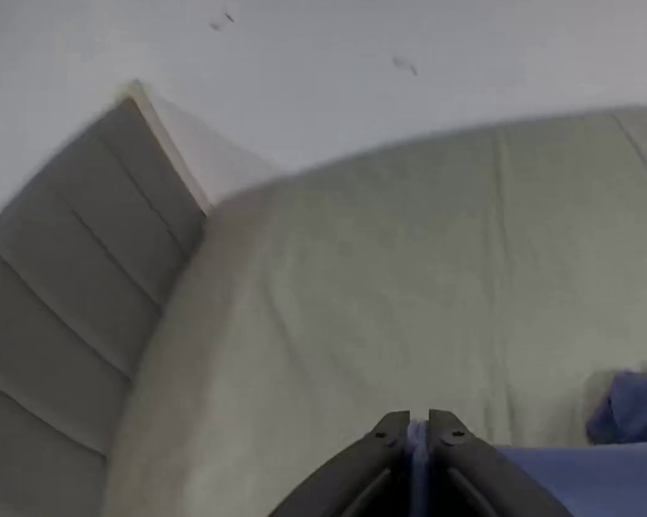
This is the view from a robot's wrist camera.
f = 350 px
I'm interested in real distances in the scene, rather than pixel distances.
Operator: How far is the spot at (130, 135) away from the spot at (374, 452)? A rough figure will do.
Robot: 0.83 meters
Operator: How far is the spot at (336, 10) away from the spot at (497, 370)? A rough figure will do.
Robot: 0.68 meters
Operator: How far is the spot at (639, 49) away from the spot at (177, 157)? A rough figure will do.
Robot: 1.14 meters
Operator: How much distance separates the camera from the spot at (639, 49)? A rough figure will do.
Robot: 0.46 meters
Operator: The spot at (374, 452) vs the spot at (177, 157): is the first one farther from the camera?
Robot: no
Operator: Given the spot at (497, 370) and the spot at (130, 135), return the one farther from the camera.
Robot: the spot at (130, 135)
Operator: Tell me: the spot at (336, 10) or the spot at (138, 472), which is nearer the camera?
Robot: the spot at (138, 472)
